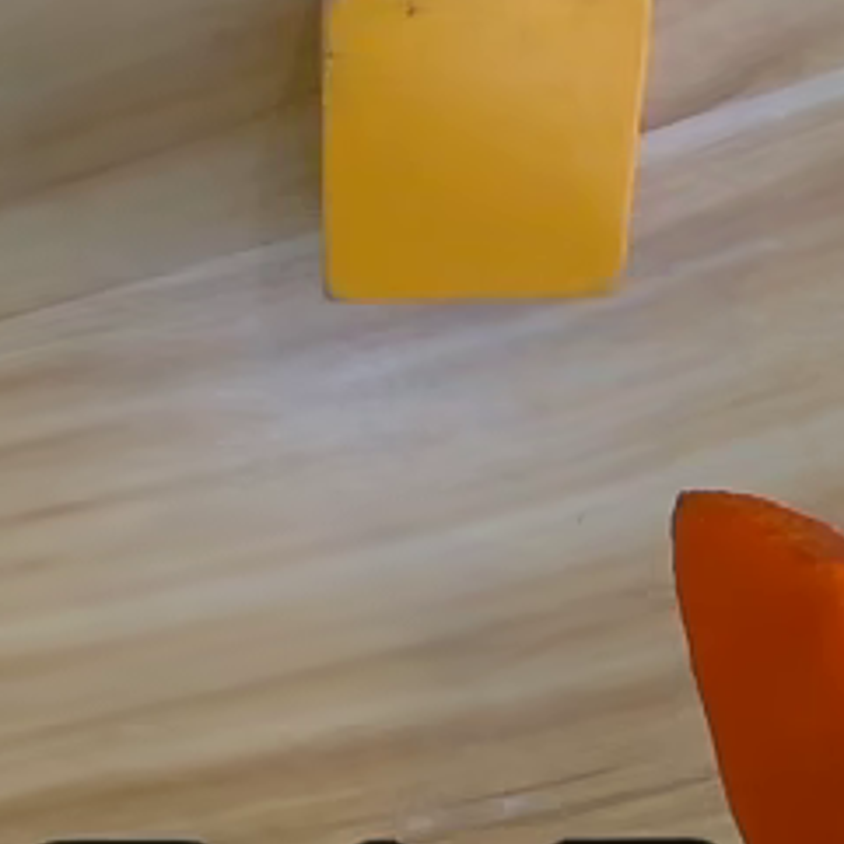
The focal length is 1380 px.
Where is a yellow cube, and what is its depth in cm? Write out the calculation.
Pixel: (481, 78)
Edge pixels: (323, 127), (635, 127)
Apparent span = 635 − 323 = 312 px
Real span ≈ 3.7 cm
Depth = focal length × real span / apparent span = 1380 × 3.7 / 312 = 16.4 cm
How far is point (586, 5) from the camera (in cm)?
16.0
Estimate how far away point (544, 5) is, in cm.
16.0
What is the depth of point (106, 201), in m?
0.21
